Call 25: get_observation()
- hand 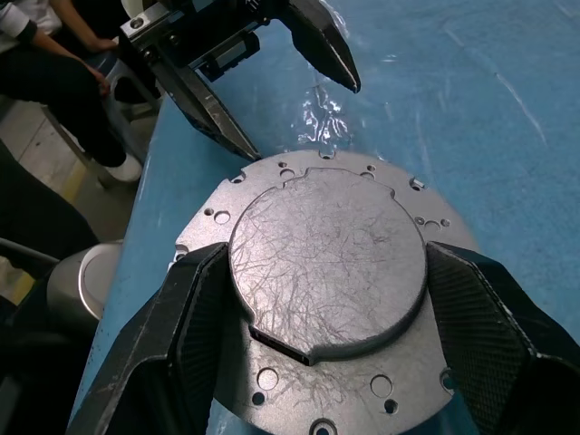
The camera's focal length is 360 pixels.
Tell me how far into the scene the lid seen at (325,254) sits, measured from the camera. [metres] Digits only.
0.095
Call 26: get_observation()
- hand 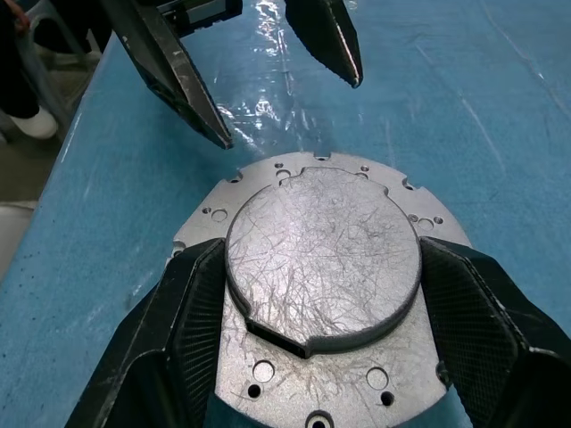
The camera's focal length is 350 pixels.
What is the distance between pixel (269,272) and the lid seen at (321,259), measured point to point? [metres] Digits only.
0.014
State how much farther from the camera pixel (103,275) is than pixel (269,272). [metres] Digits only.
0.046
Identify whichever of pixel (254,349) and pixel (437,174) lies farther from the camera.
pixel (437,174)
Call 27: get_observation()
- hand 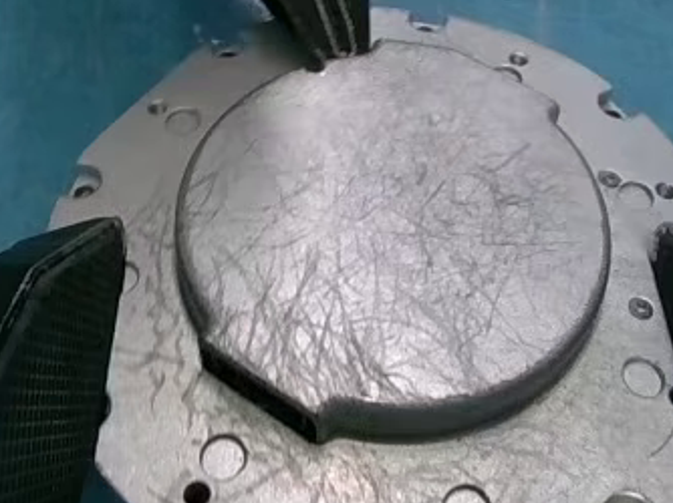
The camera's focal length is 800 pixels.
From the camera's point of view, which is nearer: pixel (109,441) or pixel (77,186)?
pixel (109,441)
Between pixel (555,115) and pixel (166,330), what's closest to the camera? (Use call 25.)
pixel (166,330)
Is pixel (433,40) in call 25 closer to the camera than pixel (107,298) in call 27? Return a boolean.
False
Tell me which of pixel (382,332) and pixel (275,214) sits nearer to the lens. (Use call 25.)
pixel (382,332)
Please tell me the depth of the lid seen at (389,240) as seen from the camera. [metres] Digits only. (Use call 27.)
0.099
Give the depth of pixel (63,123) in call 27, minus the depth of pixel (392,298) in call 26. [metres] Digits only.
0.071
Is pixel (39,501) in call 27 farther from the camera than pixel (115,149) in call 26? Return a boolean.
False
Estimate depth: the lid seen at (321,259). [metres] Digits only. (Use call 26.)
0.092
